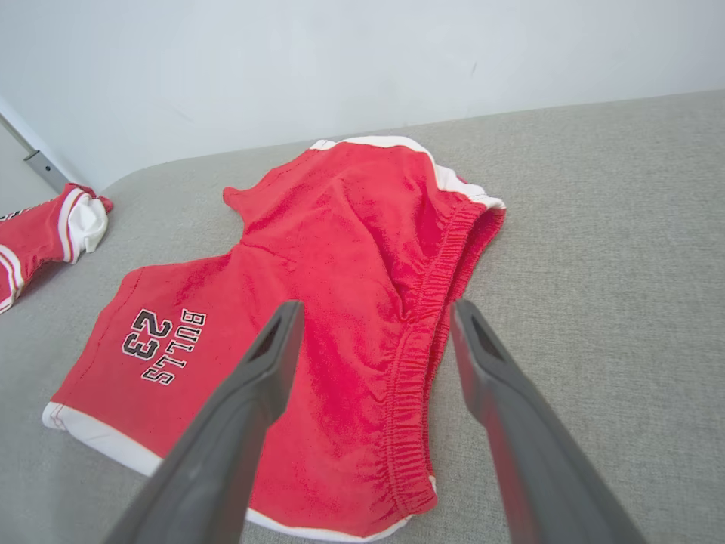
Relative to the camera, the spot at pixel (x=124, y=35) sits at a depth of 64.5 cm.
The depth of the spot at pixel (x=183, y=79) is 67.3 cm.
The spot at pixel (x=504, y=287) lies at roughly 22.4 cm from the camera.
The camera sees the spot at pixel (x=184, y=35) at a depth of 60.8 cm.
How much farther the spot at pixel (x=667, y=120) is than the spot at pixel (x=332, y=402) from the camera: 10.1 cm.
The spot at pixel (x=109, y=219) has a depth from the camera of 49.7 cm.
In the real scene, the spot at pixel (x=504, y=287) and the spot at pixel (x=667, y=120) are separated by 23.4 cm, point to point.
